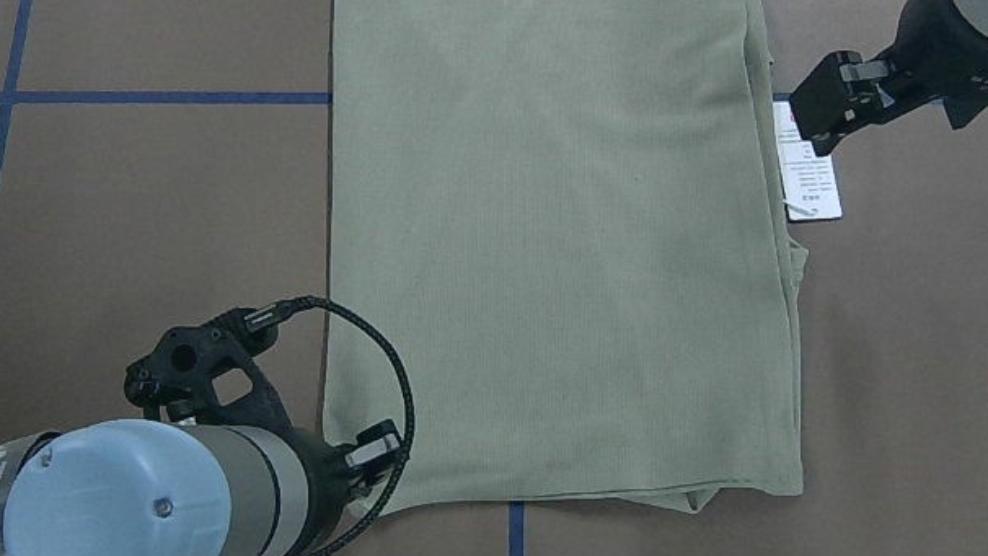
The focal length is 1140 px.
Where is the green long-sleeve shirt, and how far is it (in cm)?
(564, 269), 85.0 cm
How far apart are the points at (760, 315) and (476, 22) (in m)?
0.328
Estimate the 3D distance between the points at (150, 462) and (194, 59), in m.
0.531
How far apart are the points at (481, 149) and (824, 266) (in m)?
0.275
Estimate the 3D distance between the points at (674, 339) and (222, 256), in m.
0.342
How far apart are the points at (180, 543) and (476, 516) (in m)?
0.361
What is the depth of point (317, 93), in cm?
90.0
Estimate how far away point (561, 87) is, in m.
0.900
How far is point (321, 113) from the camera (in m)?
0.894
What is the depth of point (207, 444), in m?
0.502
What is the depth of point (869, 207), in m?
0.866
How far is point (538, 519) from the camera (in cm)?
78.7
